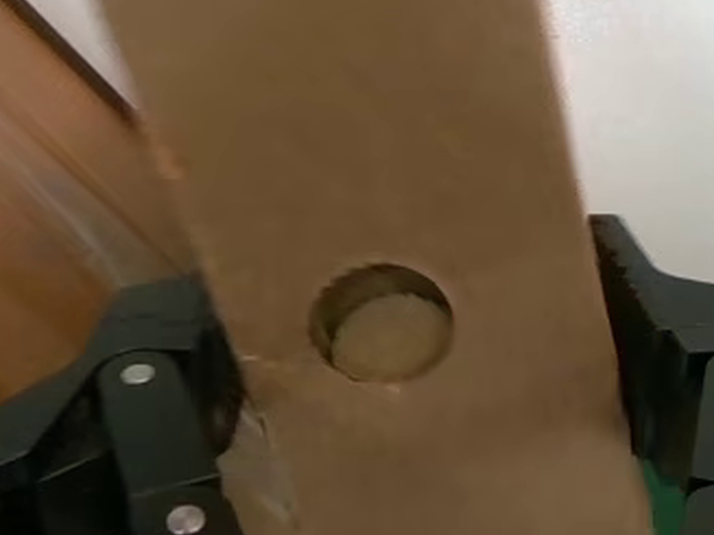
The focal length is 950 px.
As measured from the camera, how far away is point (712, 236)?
1.303 ft

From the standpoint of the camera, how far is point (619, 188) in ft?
1.26

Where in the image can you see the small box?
(337, 18)

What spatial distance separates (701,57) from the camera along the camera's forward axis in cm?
35.6

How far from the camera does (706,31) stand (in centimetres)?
35.0

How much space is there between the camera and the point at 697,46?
0.35 metres

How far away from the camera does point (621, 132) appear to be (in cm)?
37.1
